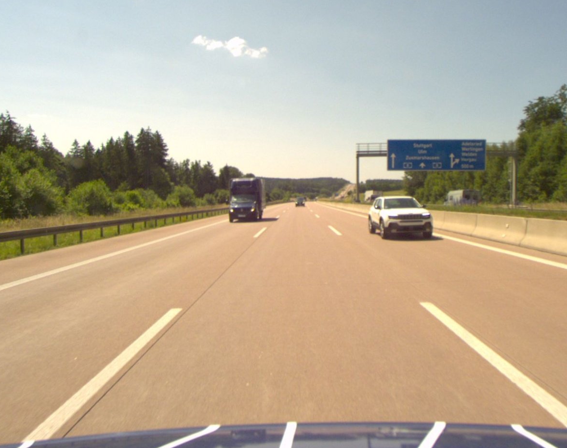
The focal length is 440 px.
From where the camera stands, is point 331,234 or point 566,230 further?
point 331,234

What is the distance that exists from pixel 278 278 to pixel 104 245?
10.7 meters

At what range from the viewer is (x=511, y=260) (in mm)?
10600

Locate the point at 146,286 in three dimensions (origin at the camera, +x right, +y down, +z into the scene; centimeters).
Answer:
(-271, 123, 880)

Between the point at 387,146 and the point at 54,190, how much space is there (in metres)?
40.0

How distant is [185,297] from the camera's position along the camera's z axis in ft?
25.4

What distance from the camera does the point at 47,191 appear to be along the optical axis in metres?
51.0

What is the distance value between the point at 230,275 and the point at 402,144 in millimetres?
49903

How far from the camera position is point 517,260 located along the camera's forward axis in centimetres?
1051

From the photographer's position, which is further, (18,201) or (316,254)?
(18,201)

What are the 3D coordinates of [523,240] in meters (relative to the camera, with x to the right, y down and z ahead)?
(6.89, 0.46, 12.50)

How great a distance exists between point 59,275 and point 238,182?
72.9ft

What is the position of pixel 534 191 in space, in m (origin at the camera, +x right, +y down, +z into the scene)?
(39.83, -5.16, 68.40)

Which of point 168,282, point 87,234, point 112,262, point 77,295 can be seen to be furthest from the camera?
point 87,234

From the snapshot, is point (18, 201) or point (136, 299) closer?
point (136, 299)

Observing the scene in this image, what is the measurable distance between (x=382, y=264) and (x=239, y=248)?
6.02 m

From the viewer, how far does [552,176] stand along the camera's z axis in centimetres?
6445

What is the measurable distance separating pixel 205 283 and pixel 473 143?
54257 millimetres

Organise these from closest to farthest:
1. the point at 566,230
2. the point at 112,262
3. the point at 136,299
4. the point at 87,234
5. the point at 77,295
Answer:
the point at 136,299
the point at 77,295
the point at 566,230
the point at 112,262
the point at 87,234

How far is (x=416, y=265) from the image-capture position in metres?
10.3

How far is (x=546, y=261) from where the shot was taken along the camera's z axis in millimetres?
10264

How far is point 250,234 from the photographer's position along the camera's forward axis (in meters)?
20.7

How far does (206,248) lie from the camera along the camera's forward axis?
602 inches
